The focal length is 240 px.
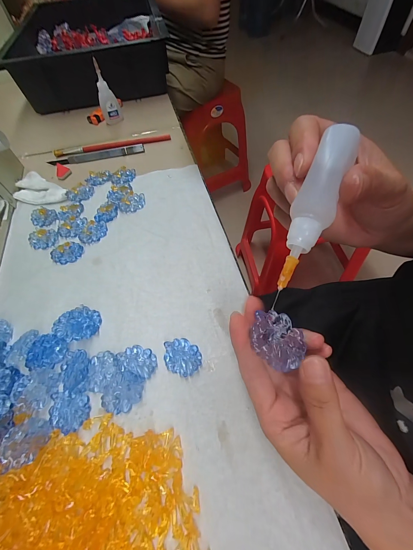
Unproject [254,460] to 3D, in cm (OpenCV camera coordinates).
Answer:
(3.6, 14.0, 18.2)

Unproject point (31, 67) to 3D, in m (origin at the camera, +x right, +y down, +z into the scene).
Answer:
(-0.297, -0.352, 0.411)

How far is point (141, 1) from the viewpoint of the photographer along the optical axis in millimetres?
583

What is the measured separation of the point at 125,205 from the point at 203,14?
30.95 inches

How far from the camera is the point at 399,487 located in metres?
0.138

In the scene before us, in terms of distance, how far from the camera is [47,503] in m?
0.167

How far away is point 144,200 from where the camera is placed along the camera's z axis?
0.337m

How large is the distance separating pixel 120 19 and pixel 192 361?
88.9cm

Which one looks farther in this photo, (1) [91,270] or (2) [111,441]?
(1) [91,270]

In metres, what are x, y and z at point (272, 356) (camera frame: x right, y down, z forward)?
(0.040, 0.049, 0.147)

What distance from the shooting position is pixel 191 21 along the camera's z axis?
73.3 centimetres

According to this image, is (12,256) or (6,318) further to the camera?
(12,256)

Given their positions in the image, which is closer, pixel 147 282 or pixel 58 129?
pixel 147 282

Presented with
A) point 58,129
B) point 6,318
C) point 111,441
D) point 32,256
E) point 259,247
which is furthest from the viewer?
point 259,247

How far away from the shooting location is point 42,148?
1.565 feet

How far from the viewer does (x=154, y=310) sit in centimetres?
25.4

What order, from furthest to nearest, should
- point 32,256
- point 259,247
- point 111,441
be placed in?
point 259,247, point 32,256, point 111,441

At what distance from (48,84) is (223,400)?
59.0 cm

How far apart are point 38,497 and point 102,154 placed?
42.2cm

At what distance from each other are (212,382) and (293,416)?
7.8cm

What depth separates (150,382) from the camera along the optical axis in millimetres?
216

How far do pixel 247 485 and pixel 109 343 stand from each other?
163mm

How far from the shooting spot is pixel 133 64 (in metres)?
0.475
